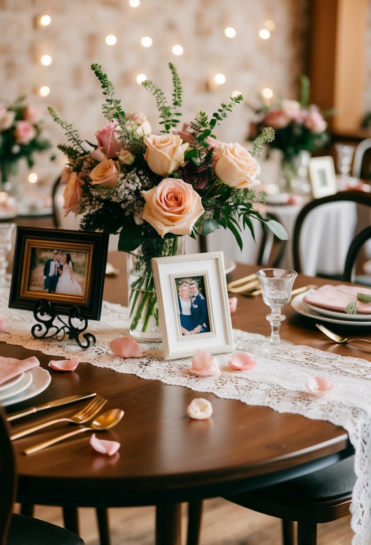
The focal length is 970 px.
depth from camera for the gold spoon at (95, 425)
(1) 145 cm (2) 78 cm (3) 270 cm
Answer:
(1) 145 cm
depth from camera for the gold fork at (72, 419)
(1) 147 cm (2) 267 cm
Answer:
(1) 147 cm
depth from camera for the bouquet of roses at (159, 181)
(1) 346 cm (2) 172 cm (3) 86 cm
Answer:
(2) 172 cm
depth from camera for the stemmed wine glass at (275, 302)
(1) 320 cm (2) 175 cm
Answer:
(2) 175 cm
depth from camera for the clear glass vase at (147, 285)
(1) 112 cm (2) 181 cm
Answer:
(2) 181 cm
depth from camera for the gold knife at (50, 405)
(1) 150 cm (2) 976 cm (3) 523 cm (4) 281 cm
Answer:
(1) 150 cm
So how far away from us is the spot at (225, 445) in this picture?
(1) 308 cm (2) 140 cm
Answer:
(2) 140 cm
The spot at (221, 302) — depth?
(1) 175 cm (2) 740 cm (3) 85 cm (4) 360 cm
Answer:
(1) 175 cm
